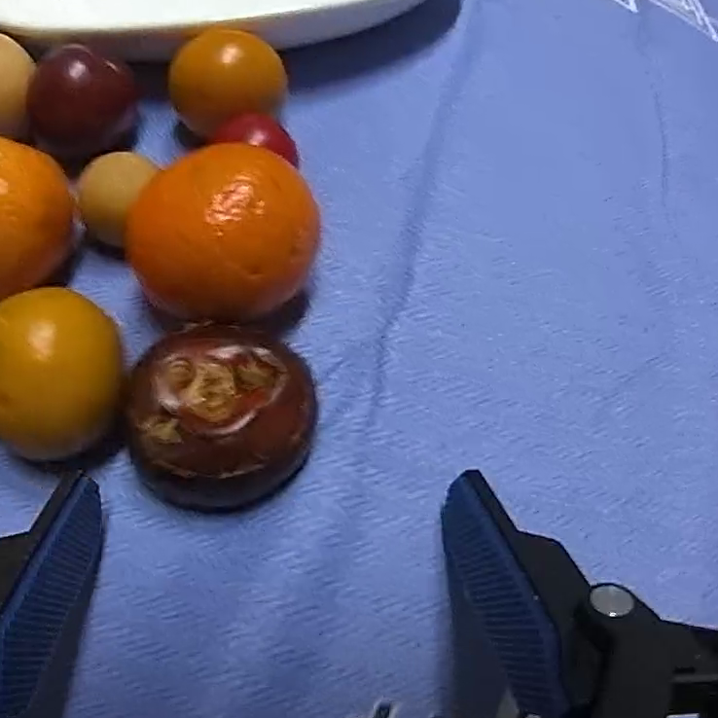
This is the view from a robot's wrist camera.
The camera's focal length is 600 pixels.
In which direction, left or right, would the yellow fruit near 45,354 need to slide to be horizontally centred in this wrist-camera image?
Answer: right
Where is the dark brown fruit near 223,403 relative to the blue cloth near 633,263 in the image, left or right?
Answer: left
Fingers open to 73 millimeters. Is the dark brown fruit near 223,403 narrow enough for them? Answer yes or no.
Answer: yes
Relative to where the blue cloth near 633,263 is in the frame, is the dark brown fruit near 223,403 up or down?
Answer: down
